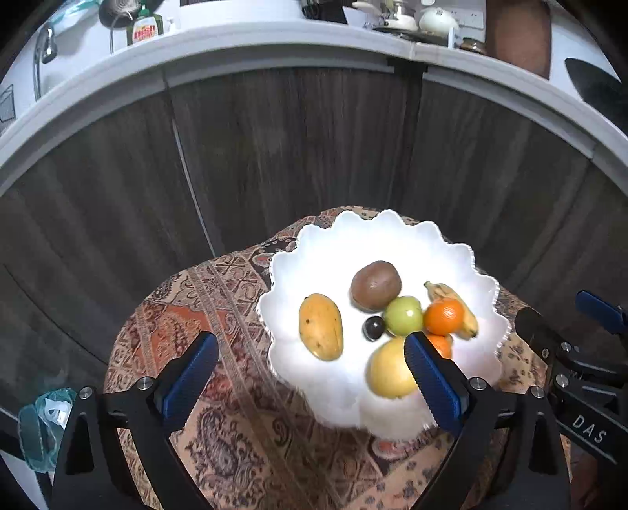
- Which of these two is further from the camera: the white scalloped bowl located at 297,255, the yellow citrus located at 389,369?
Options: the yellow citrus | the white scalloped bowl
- the white scalloped bowl
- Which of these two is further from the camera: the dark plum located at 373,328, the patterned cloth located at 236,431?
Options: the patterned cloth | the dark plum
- the dark plum
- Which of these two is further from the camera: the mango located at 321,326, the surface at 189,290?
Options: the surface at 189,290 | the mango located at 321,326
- the surface at 189,290
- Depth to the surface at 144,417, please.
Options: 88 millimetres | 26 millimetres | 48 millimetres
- 48 millimetres
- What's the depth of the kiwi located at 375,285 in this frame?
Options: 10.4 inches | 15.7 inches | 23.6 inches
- 10.4 inches
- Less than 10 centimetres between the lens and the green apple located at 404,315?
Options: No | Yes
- No
